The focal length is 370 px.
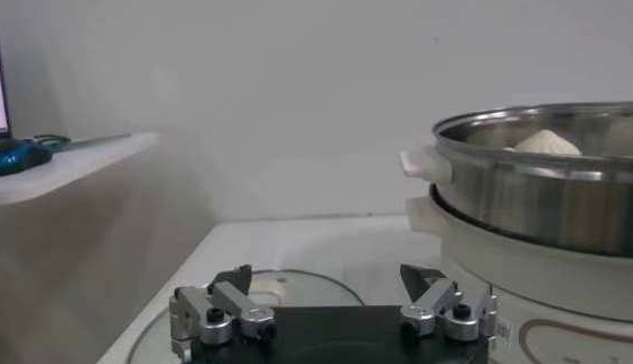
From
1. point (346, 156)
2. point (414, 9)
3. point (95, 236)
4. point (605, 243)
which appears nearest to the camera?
point (605, 243)

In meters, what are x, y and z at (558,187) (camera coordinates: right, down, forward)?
(0.176, 0.004, 0.272)

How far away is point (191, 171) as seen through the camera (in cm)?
76.3

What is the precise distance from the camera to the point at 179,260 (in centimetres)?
82.7

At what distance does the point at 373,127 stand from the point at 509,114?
26.6 centimetres

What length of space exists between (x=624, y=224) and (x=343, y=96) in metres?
0.504

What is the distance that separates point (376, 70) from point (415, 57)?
7.0 centimetres

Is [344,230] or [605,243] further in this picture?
[344,230]

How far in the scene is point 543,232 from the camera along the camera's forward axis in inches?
11.33

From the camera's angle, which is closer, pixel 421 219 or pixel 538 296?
pixel 538 296

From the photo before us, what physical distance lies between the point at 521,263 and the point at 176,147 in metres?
0.649

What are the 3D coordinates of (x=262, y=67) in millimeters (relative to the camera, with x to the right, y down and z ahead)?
(-101, -214, 691)

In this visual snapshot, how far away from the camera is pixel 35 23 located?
0.700 meters

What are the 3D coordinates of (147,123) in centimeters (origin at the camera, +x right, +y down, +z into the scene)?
(-34.2, -11.7, 74.0)

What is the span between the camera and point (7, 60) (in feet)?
2.374

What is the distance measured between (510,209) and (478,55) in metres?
0.447

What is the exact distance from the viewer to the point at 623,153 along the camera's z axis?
17.54 inches

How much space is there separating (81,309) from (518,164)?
39.37 inches

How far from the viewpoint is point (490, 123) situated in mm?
477

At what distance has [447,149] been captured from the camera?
1.170 feet

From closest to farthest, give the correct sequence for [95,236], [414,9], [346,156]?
[414,9] < [346,156] < [95,236]

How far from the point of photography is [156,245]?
2.691 ft

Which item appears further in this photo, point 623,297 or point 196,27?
point 196,27
